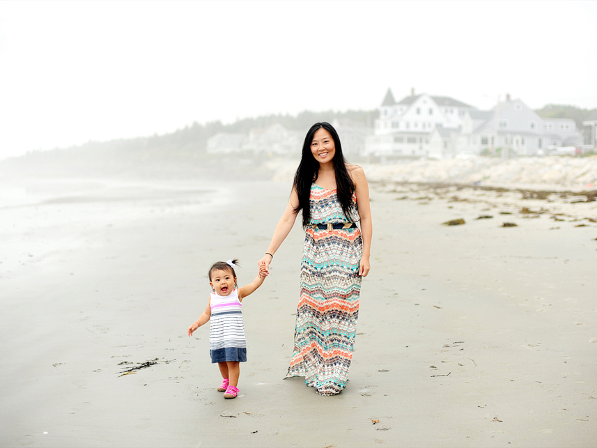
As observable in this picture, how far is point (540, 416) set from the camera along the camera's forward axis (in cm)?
290

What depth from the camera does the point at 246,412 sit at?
3095mm

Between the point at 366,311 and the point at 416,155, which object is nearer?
the point at 366,311

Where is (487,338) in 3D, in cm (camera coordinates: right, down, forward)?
(150, 91, 433)

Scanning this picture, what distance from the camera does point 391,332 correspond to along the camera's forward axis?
15.1 feet

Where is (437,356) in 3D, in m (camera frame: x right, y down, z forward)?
(1.01, 0.97, 3.99)

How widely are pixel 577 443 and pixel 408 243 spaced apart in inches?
279

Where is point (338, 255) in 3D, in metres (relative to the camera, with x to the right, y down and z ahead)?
(0.25, 0.20, 3.46)

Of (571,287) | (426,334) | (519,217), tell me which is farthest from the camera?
(519,217)

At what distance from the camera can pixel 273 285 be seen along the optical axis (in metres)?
6.59

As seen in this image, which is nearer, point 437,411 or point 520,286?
point 437,411

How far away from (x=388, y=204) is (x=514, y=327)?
14.6 meters

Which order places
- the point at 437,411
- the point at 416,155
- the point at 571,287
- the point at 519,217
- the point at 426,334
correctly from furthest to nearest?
the point at 416,155
the point at 519,217
the point at 571,287
the point at 426,334
the point at 437,411

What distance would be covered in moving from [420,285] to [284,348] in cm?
254

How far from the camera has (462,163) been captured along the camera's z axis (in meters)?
38.8

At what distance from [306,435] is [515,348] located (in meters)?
2.00

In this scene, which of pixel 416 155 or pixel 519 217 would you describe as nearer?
pixel 519 217

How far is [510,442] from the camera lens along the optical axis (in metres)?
2.64

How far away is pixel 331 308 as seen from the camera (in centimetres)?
349

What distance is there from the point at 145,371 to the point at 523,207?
41.2 feet

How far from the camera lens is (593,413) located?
291 cm

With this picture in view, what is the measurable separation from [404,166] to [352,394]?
45.7 m

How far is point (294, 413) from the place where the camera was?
310cm
